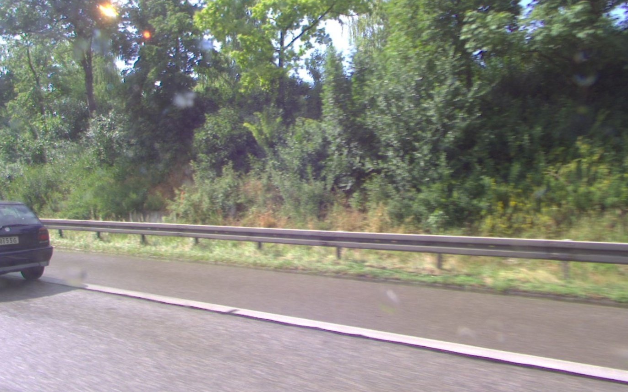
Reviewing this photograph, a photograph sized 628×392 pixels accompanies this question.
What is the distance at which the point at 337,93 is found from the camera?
1368cm

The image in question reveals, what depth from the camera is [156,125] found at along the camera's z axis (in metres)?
20.2

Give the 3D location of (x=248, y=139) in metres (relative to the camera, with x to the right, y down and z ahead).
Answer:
(-2.46, -2.02, 16.53)

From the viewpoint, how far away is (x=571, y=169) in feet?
36.2

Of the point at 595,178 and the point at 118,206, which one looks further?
the point at 118,206

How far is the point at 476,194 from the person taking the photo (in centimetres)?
1128

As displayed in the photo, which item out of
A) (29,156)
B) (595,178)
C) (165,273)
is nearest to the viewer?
(165,273)

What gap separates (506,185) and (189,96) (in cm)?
1362

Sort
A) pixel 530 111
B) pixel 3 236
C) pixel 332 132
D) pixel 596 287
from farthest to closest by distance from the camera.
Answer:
1. pixel 332 132
2. pixel 530 111
3. pixel 596 287
4. pixel 3 236

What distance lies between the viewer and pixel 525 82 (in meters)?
14.1

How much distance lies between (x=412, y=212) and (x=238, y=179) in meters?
6.37

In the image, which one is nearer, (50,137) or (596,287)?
(596,287)

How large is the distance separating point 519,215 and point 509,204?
0.42 metres

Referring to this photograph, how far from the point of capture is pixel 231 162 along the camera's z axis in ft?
53.4

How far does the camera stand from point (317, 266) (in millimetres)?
8852

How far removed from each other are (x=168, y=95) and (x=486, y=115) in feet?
41.5

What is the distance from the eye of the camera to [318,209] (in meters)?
13.3

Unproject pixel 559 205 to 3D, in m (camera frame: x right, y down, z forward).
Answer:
(5.65, 0.20, 10.64)

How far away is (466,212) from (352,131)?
4269 mm

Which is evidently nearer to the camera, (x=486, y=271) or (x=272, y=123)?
(x=486, y=271)

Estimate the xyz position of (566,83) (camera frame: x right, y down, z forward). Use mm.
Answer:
(7795, -3365, 14280)

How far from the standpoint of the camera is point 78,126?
2493 cm

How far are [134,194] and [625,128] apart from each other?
15.6 m
